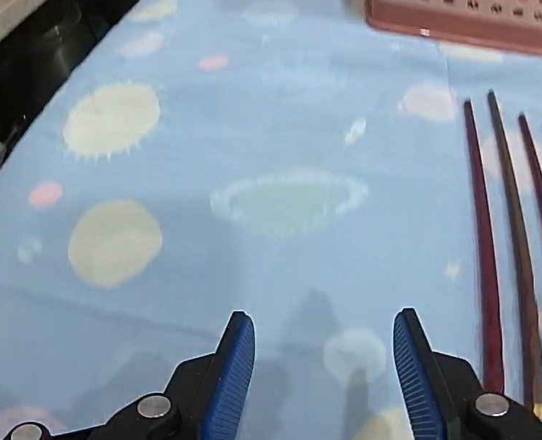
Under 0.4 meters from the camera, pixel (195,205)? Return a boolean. True
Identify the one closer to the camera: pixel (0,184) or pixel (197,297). Pixel (197,297) is closer to the camera.
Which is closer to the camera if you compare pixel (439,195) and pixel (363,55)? Pixel (439,195) sits closer.
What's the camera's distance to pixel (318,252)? The camera is 0.194 meters from pixel (318,252).
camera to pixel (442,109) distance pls I'd estimate 0.248 meters.
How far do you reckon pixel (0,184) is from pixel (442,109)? Looks like 0.269 meters.
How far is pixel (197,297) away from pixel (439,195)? roughly 0.126 meters
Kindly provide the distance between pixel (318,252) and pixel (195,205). Just about 0.063 meters.
